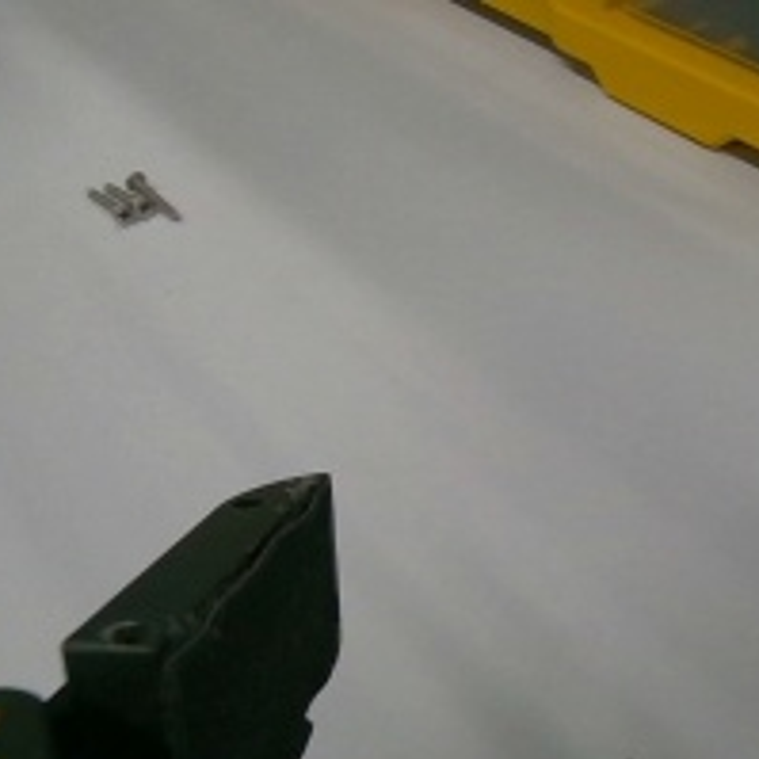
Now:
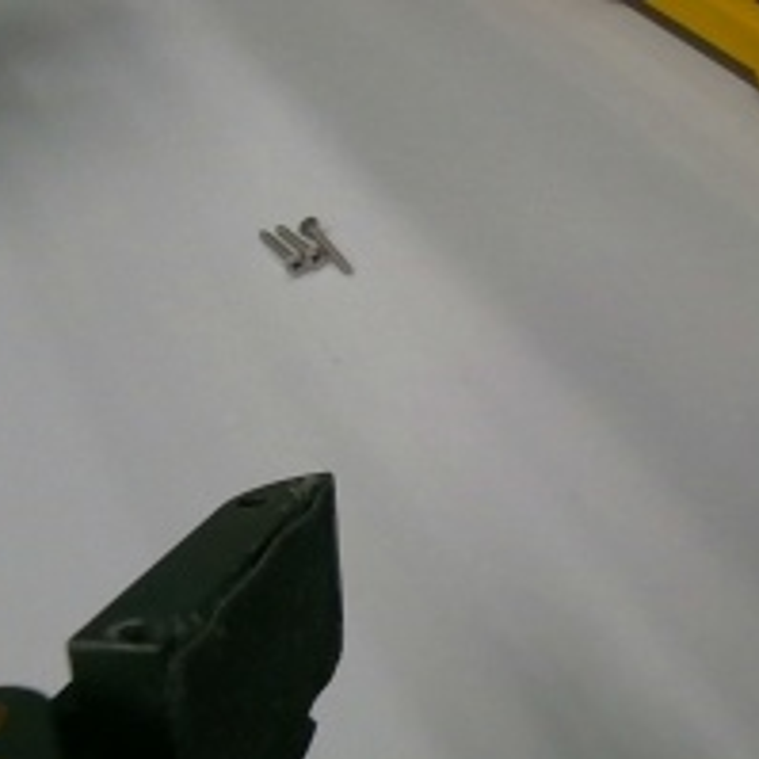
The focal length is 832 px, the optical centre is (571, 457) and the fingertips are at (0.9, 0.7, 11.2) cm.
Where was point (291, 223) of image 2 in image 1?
[118, 180]
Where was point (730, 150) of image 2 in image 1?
[532, 102]
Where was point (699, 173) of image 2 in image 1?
[504, 121]
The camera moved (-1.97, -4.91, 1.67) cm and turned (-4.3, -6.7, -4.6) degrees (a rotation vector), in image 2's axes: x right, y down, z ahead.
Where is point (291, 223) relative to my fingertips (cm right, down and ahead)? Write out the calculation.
Match in image 1: (118, 180)
Lens distortion: small
Corrected for the turn = (118, 180) rotated by (4.3, 6.7, 4.6) degrees = (251, 95)
Parallax in y = 95 − 223 = -128 px
Pixels from centre = 95 − 457 = -362 px
Depth = (focal length × move down − pixels from centre × move ahead) / parallax = (832 × (-4.91) − (-362) × 1.67) / (-128) = (-4085.12 − (-604.54)) / (-128) = -3480.58 / (-128) = 27.2 cm
Right of the camera = (x − centre x) × depth / focal length = (291 − 571) × 27.2 / 832 = -9.2 cm
Down from the camera = (y − centre y) × depth / focal length = (223 − 457) × 27.2 / 832 = -7.7 cm
From the fingertips = (right, down, depth) − fingertips = (-9.2, -7.7, 27.2) − (0.9, 0.7, 11.2) = (-10.1, -8.4, 16.0) cm
Would the fingertips close on that exact spot? no
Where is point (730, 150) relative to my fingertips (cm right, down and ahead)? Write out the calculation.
Match in image 1: (532, 102)
Lens distortion: small
Corrected for the turn = (532, 102) rotated by (4.3, 6.7, 4.6) degrees = (662, 26)
Parallax in y = 26 − 150 = -124 px
Pixels from centre = 26 − 457 = -431 px
Depth = (focal length × move down − pixels from centre × move ahead) / parallax = (832 × (-4.91) − (-431) × 1.67) / (-124) = (-4085.12 − (-719.77)) / (-124) = -3365.35 / (-124) = 27.1 cm
Right of the camera = (x − centre x) × depth / focal length = (730 − 571) × 27.1 / 832 = 5.2 cm
Down from the camera = (y − centre y) × depth / focal length = (150 − 457) × 27.1 / 832 = -10.0 cm
From the fingertips = (right, down, depth) − fingertips = (5.2, -10.0, 27.1) − (0.9, 0.7, 11.2) = (4.3, -10.7, 15.9) cm
Would the fingertips close on that exact spot? no
